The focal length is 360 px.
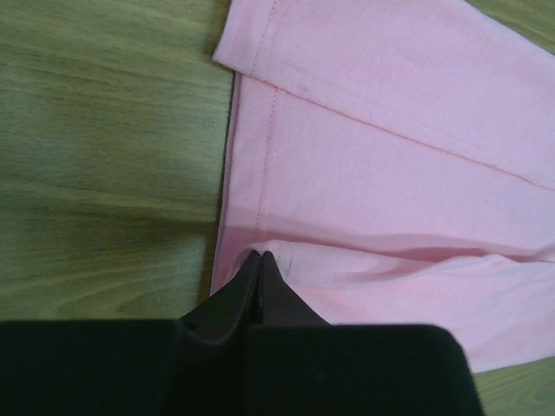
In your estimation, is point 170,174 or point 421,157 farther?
point 421,157

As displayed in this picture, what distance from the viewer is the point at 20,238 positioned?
0.133 meters

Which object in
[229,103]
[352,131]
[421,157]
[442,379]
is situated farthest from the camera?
[421,157]

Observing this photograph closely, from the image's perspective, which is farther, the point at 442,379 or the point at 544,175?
the point at 544,175

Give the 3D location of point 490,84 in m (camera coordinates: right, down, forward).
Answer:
(0.131, -0.076, 0.219)

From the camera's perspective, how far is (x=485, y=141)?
9.06 inches

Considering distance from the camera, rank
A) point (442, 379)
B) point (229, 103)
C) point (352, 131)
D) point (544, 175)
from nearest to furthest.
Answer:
point (442, 379)
point (229, 103)
point (352, 131)
point (544, 175)

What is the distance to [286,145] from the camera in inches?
6.69

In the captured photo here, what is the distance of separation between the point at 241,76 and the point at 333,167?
65mm

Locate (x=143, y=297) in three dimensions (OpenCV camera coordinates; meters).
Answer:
(-0.061, 0.041, 0.160)

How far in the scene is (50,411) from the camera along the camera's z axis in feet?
0.094

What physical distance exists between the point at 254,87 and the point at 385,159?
8.6cm

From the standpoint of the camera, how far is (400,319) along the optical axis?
242 millimetres

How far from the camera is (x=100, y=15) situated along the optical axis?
0.126m

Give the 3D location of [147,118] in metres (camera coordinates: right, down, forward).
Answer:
(-0.052, -0.035, 0.142)

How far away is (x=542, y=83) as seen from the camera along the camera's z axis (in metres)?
0.241

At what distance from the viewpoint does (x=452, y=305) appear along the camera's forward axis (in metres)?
0.262

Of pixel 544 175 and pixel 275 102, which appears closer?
pixel 275 102

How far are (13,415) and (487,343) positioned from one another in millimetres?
352

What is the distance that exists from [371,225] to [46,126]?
0.540 feet

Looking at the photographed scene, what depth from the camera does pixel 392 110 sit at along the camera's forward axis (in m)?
0.190

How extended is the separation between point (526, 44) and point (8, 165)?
284mm

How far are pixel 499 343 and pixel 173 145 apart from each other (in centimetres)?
32.4
